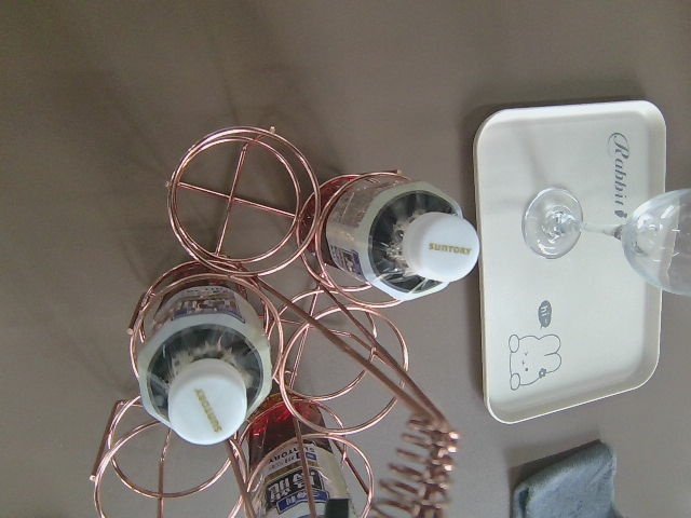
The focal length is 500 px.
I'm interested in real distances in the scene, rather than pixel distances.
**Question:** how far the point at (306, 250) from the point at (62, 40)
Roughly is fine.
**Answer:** 23 centimeters

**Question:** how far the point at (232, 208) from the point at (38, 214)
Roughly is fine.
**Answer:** 14 centimeters

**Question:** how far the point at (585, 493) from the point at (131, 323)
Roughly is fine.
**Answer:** 51 centimeters

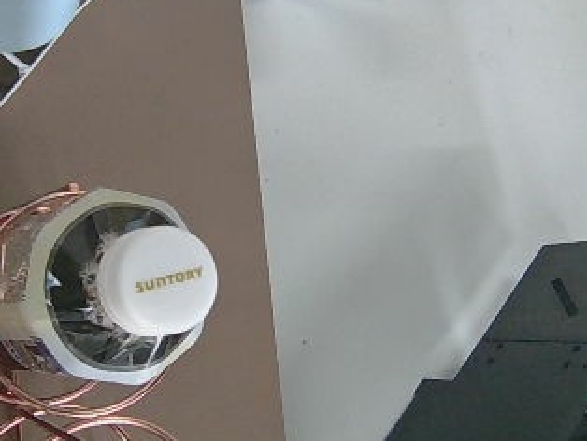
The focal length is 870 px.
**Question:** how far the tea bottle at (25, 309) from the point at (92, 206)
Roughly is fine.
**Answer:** 4 centimeters

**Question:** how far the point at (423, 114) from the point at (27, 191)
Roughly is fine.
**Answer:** 38 centimeters

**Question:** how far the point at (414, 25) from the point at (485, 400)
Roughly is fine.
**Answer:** 31 centimeters

